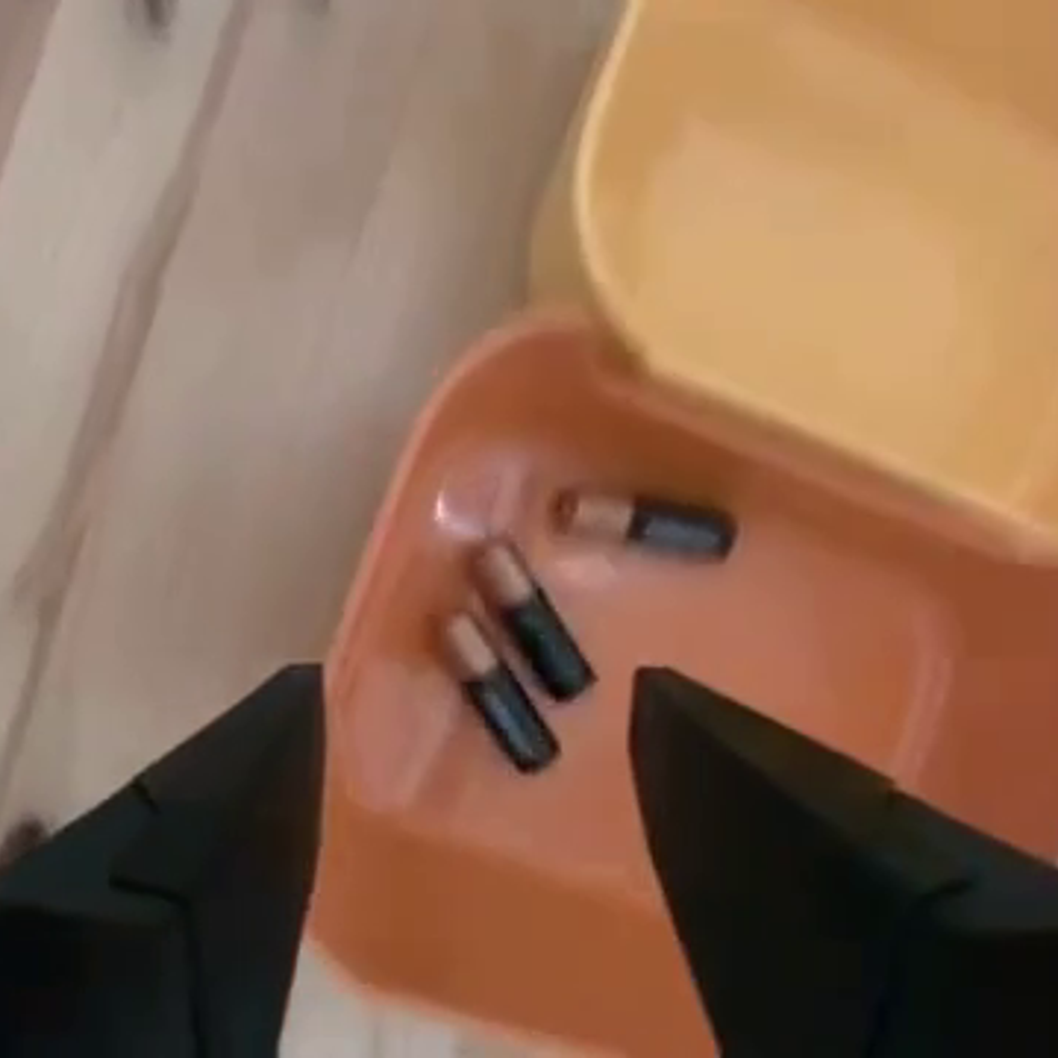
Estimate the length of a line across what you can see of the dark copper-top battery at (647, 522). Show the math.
Physical size ≈ 4.9 cm
Opposite edges: (554, 506), (733, 538)
Size in the image = √((733 - 554)² + (538 - 506)²) = 182 px
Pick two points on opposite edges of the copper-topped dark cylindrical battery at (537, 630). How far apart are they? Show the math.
Physical size ≈ 4.6 cm
Opposite edges: (482, 547), (578, 691)
Size in the image = √((578 - 482)² + (691 - 547)²) = 173 px
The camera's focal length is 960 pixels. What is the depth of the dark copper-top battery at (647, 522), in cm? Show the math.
Depth = focal length · physical size / size in the image = 960 · 4.9 / 182 = 25.8 cm
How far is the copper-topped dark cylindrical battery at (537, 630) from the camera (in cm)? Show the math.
Depth = focal length · physical size / size in the image = 960 · 4.6 / 173 = 25.5 cm
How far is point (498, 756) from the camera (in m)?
0.260
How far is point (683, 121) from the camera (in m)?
0.266
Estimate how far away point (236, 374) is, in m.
0.249
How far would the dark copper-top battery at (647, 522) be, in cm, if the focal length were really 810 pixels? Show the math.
Depth = focal length · physical size / size in the image = 810 · 4.9 / 182 = 21.8 cm
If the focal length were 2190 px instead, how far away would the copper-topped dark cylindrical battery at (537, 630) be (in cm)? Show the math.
Depth = focal length · physical size / size in the image = 2190 · 4.6 / 173 = 58.2 cm
